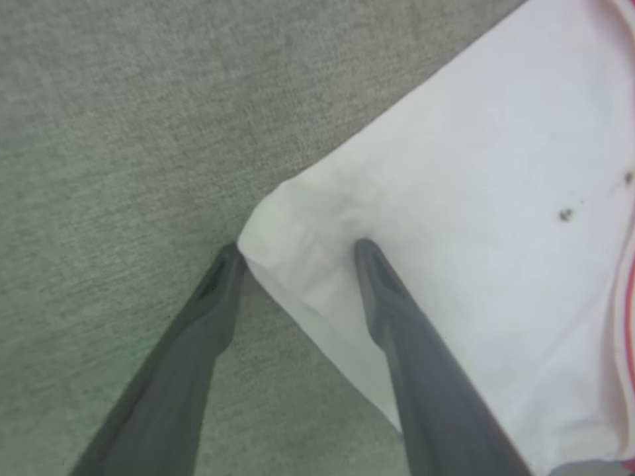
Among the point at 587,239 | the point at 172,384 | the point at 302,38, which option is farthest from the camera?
the point at 587,239

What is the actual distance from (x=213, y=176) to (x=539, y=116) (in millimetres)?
98

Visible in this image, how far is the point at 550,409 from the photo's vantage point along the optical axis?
12.0 centimetres

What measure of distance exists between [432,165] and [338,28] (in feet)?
0.152

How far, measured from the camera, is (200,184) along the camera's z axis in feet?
0.287

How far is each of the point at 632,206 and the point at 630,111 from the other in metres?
0.032

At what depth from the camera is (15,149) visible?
80 millimetres

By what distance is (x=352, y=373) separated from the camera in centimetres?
10.7

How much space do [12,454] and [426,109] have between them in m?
0.165

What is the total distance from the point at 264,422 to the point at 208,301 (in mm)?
54

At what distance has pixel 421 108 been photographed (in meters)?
0.091

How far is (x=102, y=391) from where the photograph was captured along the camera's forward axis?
0.096 m

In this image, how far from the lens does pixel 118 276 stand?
8.9 centimetres

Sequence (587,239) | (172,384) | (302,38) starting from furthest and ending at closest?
(587,239), (302,38), (172,384)

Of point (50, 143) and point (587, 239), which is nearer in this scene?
point (50, 143)

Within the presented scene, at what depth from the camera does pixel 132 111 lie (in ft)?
0.270

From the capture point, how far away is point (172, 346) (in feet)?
0.223

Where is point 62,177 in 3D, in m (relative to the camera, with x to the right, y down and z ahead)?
(-0.067, -0.016, 0.083)

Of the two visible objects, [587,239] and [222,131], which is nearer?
[222,131]

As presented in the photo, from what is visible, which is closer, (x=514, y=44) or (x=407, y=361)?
(x=407, y=361)

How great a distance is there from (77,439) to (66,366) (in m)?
0.026

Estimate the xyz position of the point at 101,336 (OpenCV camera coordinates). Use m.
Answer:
(-0.062, 0.028, 0.092)

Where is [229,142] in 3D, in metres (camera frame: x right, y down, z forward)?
(-0.024, -0.026, 0.086)
